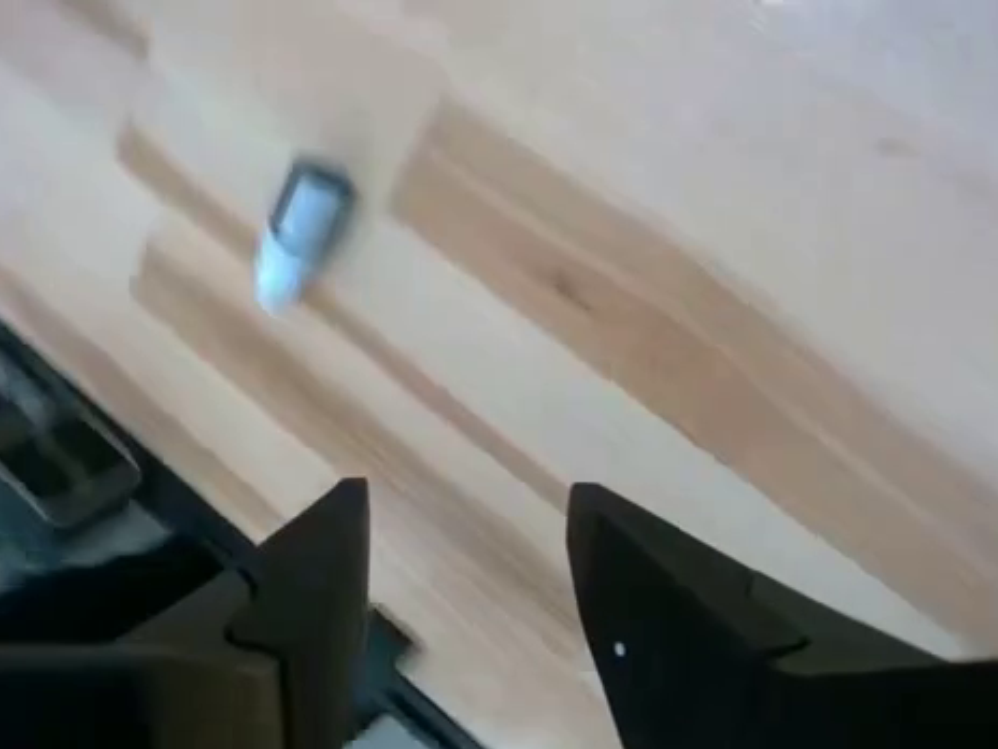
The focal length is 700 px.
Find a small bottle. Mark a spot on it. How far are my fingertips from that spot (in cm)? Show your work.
Where the fingertips would meet: pixel (475, 510), depth: about 10.9 cm
Small bottle: pixel (297, 227), depth: about 21.6 cm
Forward = object depth - fingertip depth = 21.6 - 10.9 = 10.7 cm
Right of the fingertips: about -4.4 cm
Down from the fingertips: about -6.9 cm
Total distance = sqrt(forward^2 + right^2 + down^2) = sqrt(10.7^2 + (-4.4)^2 + (-6.9)^2) = 13.5 cm
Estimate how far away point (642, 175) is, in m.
0.18
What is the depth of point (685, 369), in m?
0.19
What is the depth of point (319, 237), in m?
0.22
